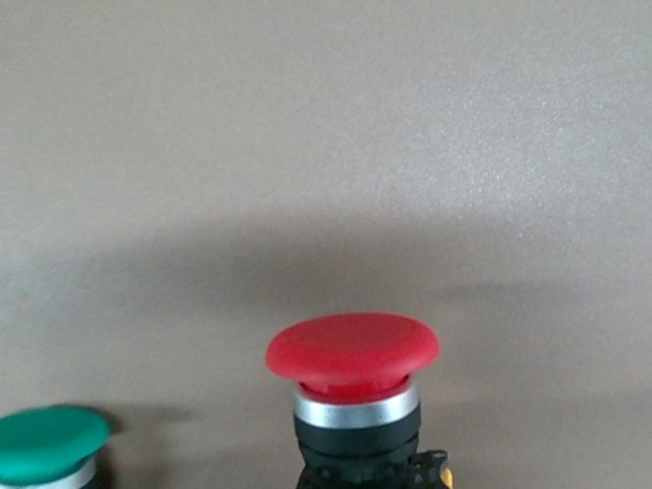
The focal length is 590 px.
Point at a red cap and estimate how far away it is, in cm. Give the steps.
Pixel: (346, 358)
Opposite edges: (265, 357), (434, 357)
Apparent size = 434 - 265 = 169 px
Physical size ≈ 3.9 cm
Depth = focal length × physical size / apparent size = 590 × 3.9 / 169 = 13.6 cm
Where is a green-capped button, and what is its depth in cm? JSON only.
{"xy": [38, 445], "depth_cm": 17.2}
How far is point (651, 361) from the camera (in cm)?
19.0
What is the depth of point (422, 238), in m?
0.185
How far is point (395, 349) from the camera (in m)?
0.133
